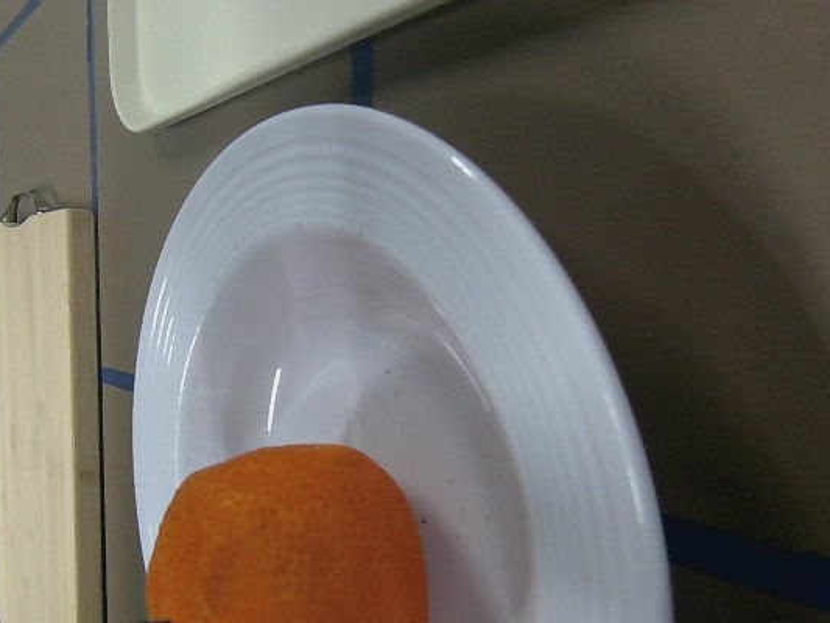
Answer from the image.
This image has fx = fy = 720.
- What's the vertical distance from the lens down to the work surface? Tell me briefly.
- The camera is at 13.8 cm.
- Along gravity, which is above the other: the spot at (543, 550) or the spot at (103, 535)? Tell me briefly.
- The spot at (543, 550) is higher.
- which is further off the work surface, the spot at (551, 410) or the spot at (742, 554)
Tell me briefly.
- It's the spot at (551, 410).
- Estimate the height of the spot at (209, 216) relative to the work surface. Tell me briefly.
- Its height is 3.1 cm.
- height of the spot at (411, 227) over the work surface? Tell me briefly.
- It's 2.9 cm up.
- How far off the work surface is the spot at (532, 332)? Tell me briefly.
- Its height is 3.0 cm.
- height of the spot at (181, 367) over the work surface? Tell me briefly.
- Its height is 2.7 cm.
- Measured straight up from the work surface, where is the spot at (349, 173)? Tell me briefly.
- It's 3.0 cm up.
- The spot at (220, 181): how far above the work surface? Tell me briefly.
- It's 3.2 cm up.
